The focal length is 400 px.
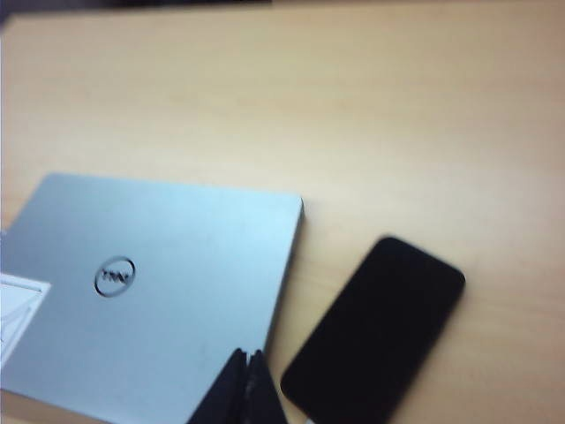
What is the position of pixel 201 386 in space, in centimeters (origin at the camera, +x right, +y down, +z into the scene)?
(-6.6, 13.5, 31.0)

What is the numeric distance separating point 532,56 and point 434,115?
14.8cm

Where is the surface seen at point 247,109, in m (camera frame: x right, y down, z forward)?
(-0.052, -0.130, 0.519)

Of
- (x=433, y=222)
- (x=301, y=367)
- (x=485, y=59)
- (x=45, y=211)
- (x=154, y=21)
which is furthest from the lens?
(x=154, y=21)

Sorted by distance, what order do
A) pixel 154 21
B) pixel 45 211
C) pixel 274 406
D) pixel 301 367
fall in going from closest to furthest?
pixel 274 406, pixel 301 367, pixel 45 211, pixel 154 21

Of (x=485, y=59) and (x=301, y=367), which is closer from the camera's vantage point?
(x=301, y=367)

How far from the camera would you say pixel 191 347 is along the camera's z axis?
0.33m

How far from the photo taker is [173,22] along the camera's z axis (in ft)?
2.24

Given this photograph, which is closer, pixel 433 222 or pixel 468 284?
pixel 468 284

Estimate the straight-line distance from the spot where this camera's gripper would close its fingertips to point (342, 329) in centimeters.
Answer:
24.2

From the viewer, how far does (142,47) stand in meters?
0.66

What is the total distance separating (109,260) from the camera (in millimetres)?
394

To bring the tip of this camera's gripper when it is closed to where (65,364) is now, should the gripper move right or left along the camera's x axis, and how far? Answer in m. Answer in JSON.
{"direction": "left", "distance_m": 0.178}

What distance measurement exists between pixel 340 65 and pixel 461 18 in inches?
6.96

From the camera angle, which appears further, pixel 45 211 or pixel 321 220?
pixel 45 211

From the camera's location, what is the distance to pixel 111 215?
1.400ft

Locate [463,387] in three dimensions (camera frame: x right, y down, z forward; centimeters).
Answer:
(12.8, 12.9, 29.5)

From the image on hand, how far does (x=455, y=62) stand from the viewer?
49.8 centimetres

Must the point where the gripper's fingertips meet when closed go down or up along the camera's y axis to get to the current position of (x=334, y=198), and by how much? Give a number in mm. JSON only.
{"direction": "up", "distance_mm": 50}

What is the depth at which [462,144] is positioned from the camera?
0.42 meters

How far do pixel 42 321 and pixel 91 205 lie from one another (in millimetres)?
130

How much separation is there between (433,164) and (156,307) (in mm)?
303

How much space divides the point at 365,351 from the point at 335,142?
0.24m

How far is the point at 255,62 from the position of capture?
575mm

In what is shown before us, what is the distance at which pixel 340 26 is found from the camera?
58.5cm

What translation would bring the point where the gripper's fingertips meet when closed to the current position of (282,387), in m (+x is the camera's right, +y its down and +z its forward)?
(0.005, 0.099, 0.214)

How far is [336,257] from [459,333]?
11.8 centimetres
